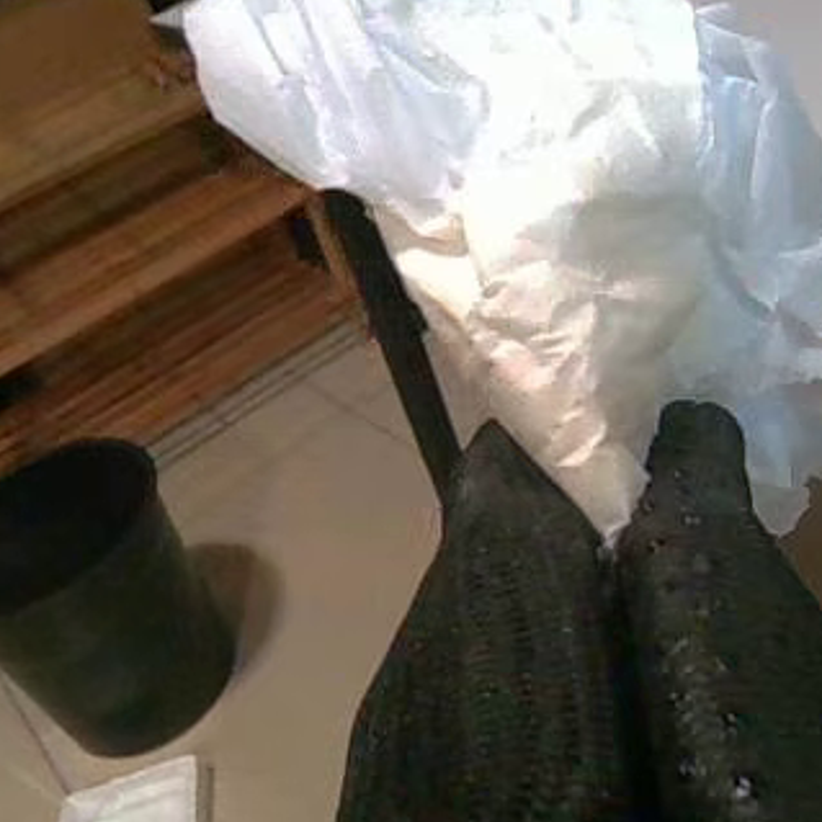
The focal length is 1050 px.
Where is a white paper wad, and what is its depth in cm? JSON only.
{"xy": [596, 176], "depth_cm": 8.2}
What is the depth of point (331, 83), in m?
0.088
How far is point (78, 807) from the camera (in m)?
1.013
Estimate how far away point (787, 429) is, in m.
0.106
